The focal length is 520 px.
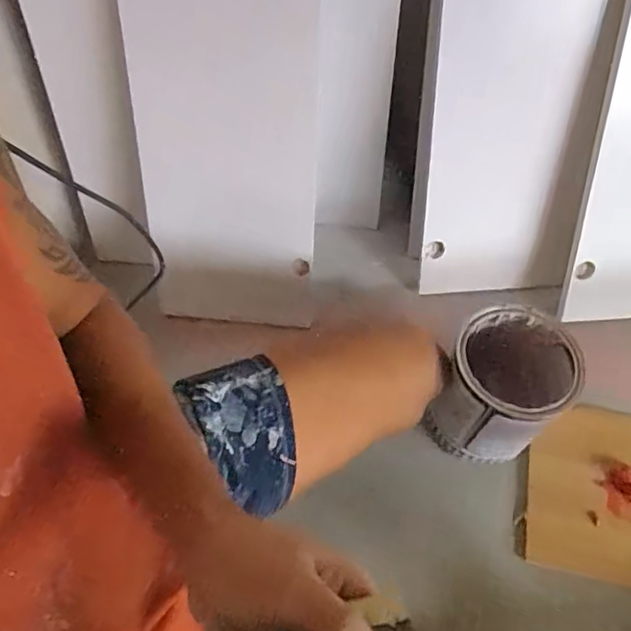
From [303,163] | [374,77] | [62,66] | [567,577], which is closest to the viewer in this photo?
[567,577]

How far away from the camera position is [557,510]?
0.760 meters

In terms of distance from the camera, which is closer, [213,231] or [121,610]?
[121,610]

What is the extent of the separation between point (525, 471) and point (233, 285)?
0.569m

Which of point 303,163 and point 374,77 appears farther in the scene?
point 303,163

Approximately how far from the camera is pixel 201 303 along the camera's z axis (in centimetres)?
94.9

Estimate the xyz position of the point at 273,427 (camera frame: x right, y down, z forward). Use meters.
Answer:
(-0.044, 0.118, 0.553)

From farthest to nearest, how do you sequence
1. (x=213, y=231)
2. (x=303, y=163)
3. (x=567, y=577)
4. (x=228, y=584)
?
(x=213, y=231), (x=303, y=163), (x=567, y=577), (x=228, y=584)

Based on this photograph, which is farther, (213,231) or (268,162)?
(213,231)

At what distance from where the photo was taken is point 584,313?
920 millimetres

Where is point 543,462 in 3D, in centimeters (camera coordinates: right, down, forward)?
(34.5, 22.1, 78.7)

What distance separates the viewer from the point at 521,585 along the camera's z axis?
71.4cm

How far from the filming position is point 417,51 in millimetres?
798

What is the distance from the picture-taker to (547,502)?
0.766 meters

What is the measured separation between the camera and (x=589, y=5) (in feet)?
3.332

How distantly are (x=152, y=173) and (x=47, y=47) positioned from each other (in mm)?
361

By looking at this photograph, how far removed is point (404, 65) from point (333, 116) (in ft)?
0.578

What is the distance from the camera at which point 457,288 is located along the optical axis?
95.0 cm

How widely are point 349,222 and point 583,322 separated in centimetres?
47.4

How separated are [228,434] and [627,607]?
587 millimetres

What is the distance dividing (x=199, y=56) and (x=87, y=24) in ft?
0.648

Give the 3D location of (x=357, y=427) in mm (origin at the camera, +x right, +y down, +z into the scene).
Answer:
(51, 135, 629)

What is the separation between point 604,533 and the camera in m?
0.739
